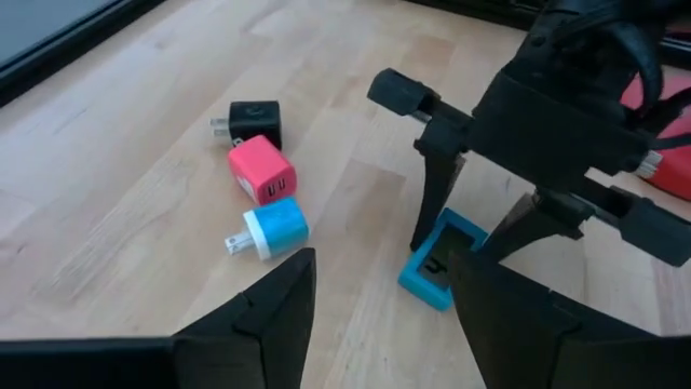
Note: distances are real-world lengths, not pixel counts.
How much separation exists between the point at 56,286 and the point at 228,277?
104mm

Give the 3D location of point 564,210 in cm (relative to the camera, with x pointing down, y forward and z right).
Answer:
(0.6, 18.0, 11.2)

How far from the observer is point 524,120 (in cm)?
14.7

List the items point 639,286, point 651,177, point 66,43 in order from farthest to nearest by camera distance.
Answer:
point 66,43 → point 651,177 → point 639,286

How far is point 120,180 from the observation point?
26.3 cm

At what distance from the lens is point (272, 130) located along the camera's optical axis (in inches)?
10.39

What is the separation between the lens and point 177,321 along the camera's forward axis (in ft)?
0.680

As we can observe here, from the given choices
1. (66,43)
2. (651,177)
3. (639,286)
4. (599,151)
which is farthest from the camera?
(66,43)

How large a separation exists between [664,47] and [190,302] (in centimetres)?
53.9

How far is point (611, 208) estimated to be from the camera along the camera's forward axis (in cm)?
17.7

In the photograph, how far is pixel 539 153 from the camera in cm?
14.9

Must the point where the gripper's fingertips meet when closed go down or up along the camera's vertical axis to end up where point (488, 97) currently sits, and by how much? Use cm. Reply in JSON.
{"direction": "up", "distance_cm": 6.3}

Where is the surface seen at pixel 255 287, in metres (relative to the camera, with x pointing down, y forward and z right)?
(0.020, 0.078, -0.021)

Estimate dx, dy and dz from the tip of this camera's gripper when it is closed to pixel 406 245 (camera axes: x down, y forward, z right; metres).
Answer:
(0.014, 0.135, 0.030)

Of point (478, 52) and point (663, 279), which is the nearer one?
point (663, 279)

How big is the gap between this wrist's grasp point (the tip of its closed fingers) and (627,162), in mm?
112

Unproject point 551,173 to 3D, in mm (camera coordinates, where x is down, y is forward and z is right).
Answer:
(-11, 150, 88)

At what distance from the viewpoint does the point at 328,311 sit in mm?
215

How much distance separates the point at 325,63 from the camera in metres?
0.362

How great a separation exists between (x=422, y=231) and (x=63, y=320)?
0.736 feet

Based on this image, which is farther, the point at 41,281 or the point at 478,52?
the point at 478,52

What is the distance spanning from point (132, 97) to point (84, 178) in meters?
0.094

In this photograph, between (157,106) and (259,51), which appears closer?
(157,106)

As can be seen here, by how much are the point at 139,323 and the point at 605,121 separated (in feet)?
0.843

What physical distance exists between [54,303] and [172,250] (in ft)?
0.231

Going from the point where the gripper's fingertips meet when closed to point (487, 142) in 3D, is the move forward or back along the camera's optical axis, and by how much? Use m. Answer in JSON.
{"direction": "forward", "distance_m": 0.048}

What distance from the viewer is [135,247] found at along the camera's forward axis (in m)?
0.233
